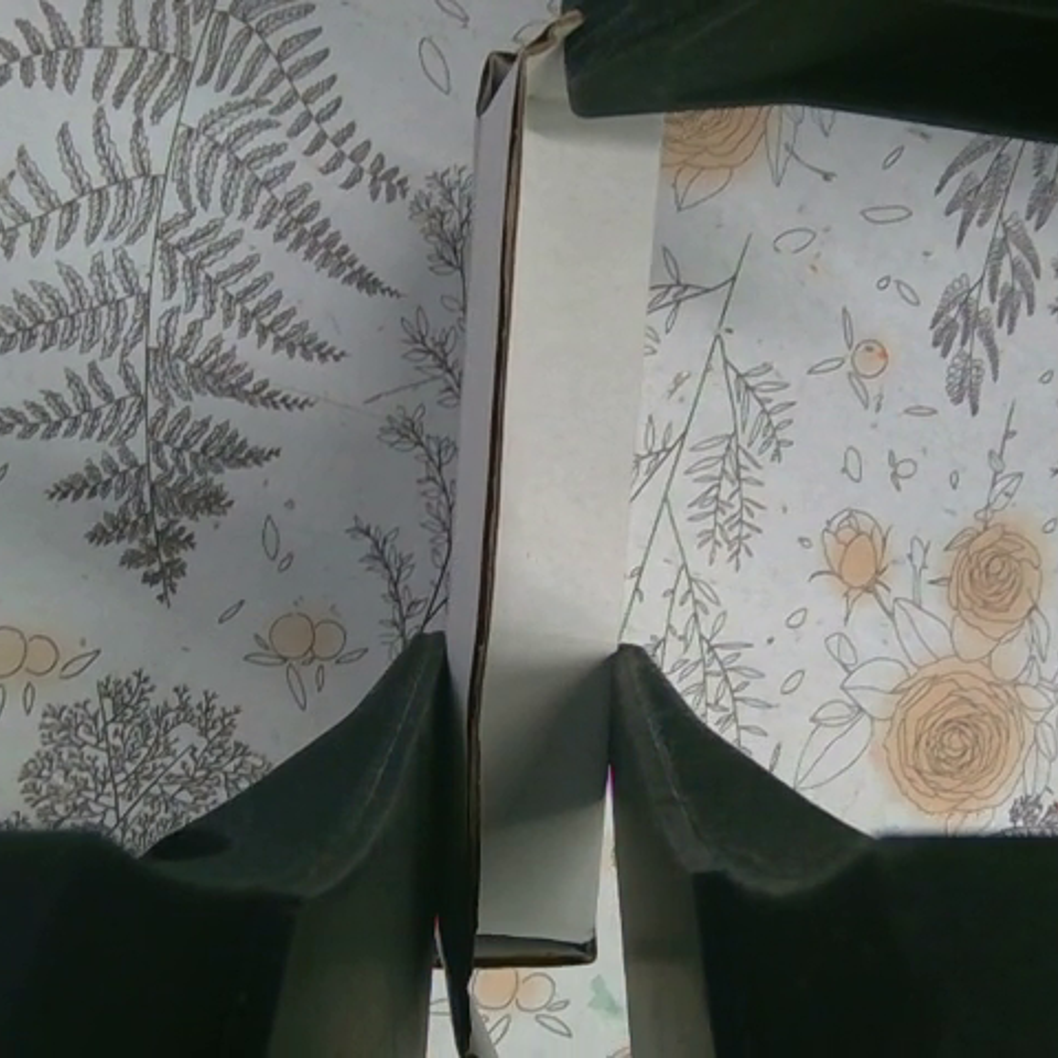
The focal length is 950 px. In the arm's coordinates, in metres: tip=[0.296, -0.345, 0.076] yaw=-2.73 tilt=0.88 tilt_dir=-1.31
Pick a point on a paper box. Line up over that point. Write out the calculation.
Paper box: pixel (567, 166)
Going straight down, the gripper lands at: (535, 658)
Offset right in the picture ≈ 0.001 m
Offset up in the picture ≈ 0.070 m
Picture right, in the arm's axes = (cos(yaw), sin(yaw)) = (cos(-2.73), sin(-2.73)) = (-0.916, -0.400)
Picture up, in the arm's axes = (-sin(yaw), cos(yaw)) = (0.400, -0.916)
Move = offset right · picture right + offset up · picture up = 0.001 · (-0.916, -0.400) + 0.070 · (0.400, -0.916) = (0.027, -0.065) m
New position = tip + move = (0.296, -0.345) + (0.027, -0.065) = (0.323, -0.410) m
Length of the move = √(0.027² + (-0.065)²) = 0.070 m
Lined up before moving (within 0.02 m)? 0.070 ≥ 0.02, so no
